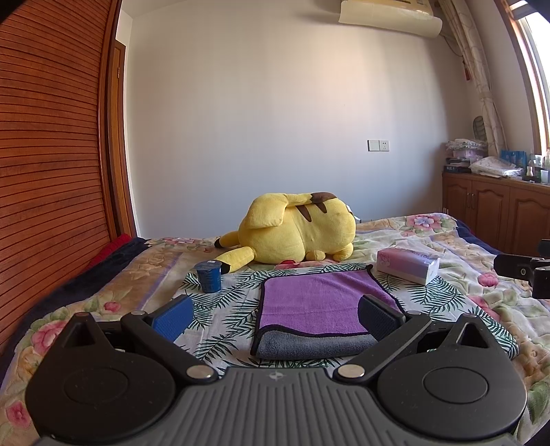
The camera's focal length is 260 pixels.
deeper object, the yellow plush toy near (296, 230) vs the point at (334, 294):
The yellow plush toy near (296, 230)
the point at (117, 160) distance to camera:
1.582 meters
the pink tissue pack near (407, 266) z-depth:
0.574 meters
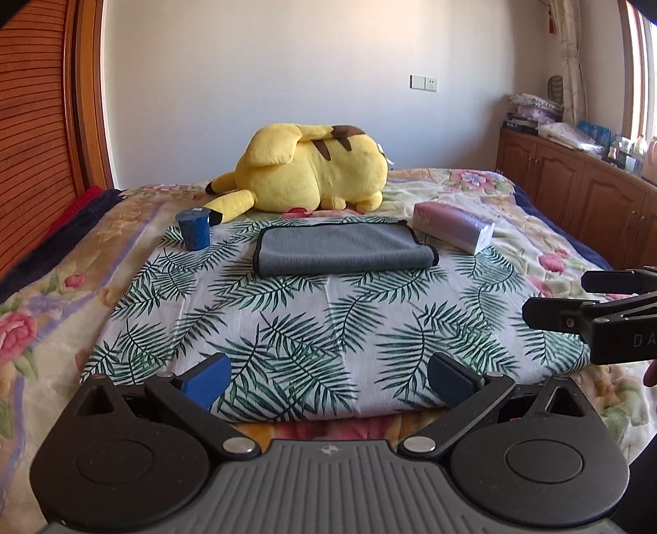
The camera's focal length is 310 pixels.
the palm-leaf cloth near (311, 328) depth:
0.366 meters
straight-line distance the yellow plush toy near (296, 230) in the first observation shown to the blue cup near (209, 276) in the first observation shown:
0.332 meters
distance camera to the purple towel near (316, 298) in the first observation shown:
0.539 meters
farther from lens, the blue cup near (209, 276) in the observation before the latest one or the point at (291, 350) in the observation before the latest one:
The blue cup near (209, 276) in the observation before the latest one
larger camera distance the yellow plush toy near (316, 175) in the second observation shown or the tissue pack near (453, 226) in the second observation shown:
The yellow plush toy
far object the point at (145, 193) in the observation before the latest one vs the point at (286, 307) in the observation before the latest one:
The point at (145, 193) in the observation before the latest one
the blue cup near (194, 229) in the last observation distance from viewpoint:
0.504 meters
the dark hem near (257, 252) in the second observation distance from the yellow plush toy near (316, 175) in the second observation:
0.339 meters
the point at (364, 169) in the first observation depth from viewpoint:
1.760 meters
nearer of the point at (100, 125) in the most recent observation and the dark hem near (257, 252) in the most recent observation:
The dark hem near (257, 252) in the most recent observation
